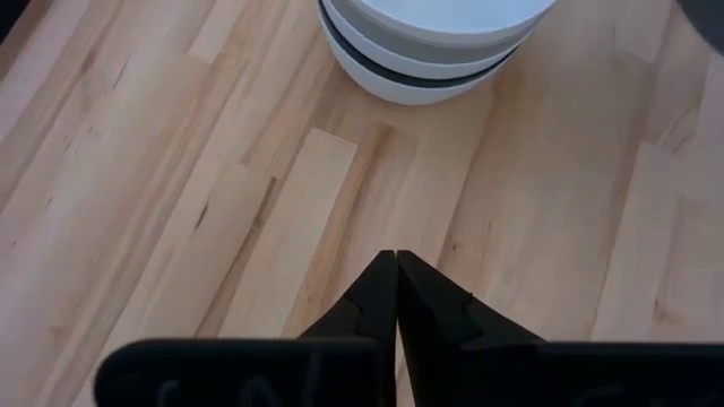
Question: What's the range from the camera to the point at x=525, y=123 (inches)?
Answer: It's roughly 12.5 in from the lens.

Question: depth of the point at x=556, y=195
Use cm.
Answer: Approximately 31.0 cm.

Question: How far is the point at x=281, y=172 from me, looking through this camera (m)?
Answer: About 0.290 m from the camera.

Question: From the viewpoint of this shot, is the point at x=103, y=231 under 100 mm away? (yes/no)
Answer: No

